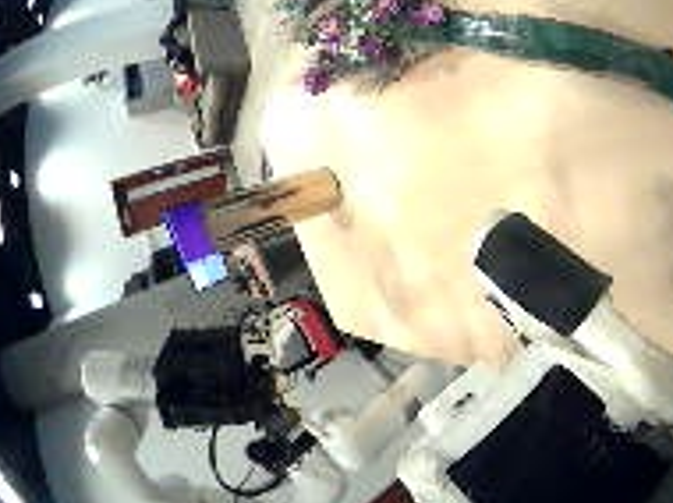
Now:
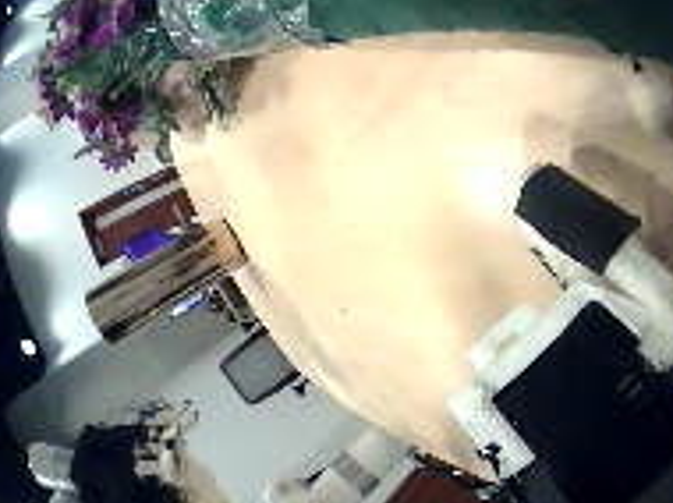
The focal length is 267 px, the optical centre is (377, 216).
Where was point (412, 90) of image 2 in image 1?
[527, 77]
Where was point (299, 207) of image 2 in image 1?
[441, 136]
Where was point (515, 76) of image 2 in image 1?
[563, 75]
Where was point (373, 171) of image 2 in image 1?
[503, 110]
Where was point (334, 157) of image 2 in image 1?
[480, 104]
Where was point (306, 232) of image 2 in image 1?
[441, 152]
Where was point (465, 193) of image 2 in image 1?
[544, 115]
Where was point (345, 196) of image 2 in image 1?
[482, 124]
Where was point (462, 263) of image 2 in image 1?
[540, 148]
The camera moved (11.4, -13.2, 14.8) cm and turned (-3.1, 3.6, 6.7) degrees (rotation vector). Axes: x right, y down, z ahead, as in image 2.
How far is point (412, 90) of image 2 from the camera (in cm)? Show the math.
Same point in image 1: (527, 77)
Lens distortion: too large to triangulate
Depth by eye ≈ 9.9 cm
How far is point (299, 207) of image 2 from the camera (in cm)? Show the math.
Same point in image 1: (441, 136)
Lens distortion: small
Without the rotation = (441, 136) rotated by (3.1, -3.6, -6.7) degrees = (414, 115)
Parallax in x = 414 − 299 = 115 px
Pixels from centre = 414 − 377 = 37 px
Depth = (focal length × move right − pixels from centre × move ahead) / parallax = (267 × 11.4 − 37 × 14.8) / 115 = (3043.8 − 547.6) / 115 = 2496.2 / 115 = 21.7 cm
